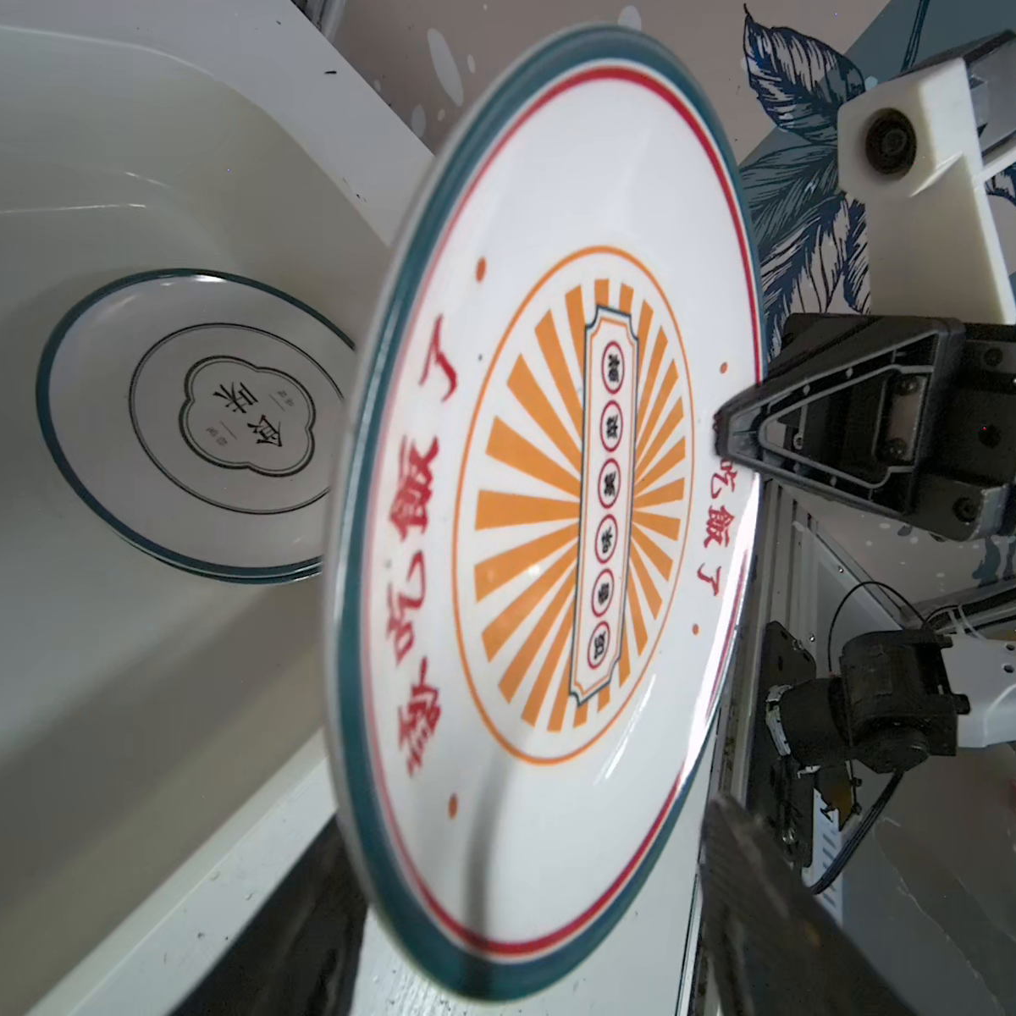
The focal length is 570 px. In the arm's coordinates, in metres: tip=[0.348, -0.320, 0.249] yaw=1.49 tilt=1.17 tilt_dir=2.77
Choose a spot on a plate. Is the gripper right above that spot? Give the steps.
Plate: pixel (542, 538)
Where the gripper would land: (498, 834)
Offset right in the picture ≈ -0.004 m
Offset up in the picture ≈ 0.046 m
Picture right, in the arm's axes = (cos(yaw), sin(yaw)) = (cos(1.49), sin(1.49)) = (0.081, 0.997)
Picture up, in the arm's axes = (-sin(yaw), cos(yaw)) = (-0.997, 0.081)
Move = offset right * picture right + offset up * picture up = -0.004 * (0.081, 0.997) + 0.046 * (-0.997, 0.081) = (-0.046, 0.000) m
Target = tip + move = (0.348, -0.320) + (-0.046, 0.000) = (0.302, -0.320) m
Distance to move = sqrt((-0.046)^2 + 0.000^2) = 0.046 m
Lined up (within 0.02 m)? 0.046 >= 0.02, so no
